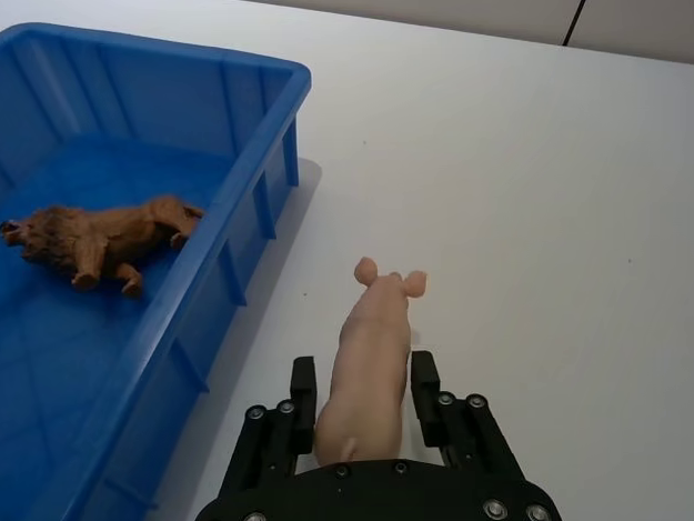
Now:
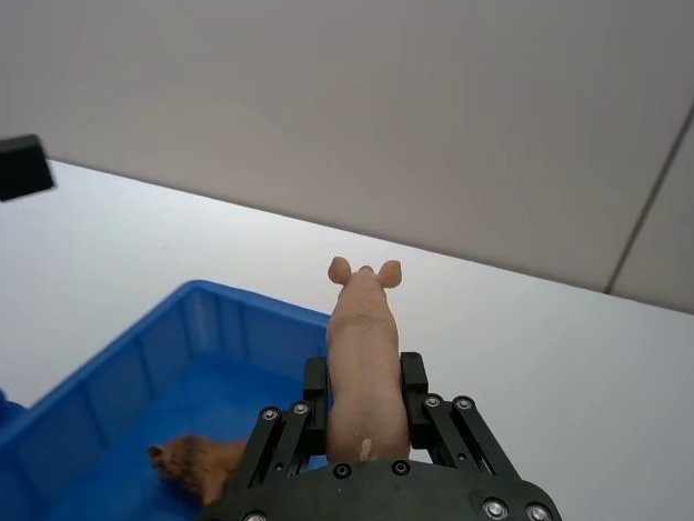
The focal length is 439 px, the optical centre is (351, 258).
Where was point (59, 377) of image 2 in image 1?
out of view
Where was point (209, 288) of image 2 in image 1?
[47, 30]
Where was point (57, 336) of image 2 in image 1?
out of view
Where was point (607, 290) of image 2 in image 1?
[565, 42]
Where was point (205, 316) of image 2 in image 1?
[60, 76]
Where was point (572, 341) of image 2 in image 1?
[524, 93]
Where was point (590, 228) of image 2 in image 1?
out of view
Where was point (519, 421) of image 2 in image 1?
[465, 172]
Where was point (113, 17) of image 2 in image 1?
out of view
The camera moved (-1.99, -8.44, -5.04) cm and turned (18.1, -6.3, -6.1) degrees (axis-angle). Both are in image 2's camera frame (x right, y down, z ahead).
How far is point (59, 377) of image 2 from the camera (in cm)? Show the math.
In image 1: out of view, so can't triangulate
Depth ≈ 35.7 cm
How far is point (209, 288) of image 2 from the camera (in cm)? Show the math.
In image 1: (47, 30)
Lens distortion: small
Without the rotation = (47, 30) rotated by (-18.1, 6.3, 6.1) degrees = (155, 171)
Disparity in y = 171 - 288 = -117 px
Pixels from centre = 171 - 258 = -87 px
Depth = (focal length * move down - pixels from centre * move ahead) / disparity = (439 * (-8.44) - (-87) * (-5.04)) / (-117) = (-3705.16 - 438.48) / (-117) = -4143.64 / (-117) = 35.4 cm
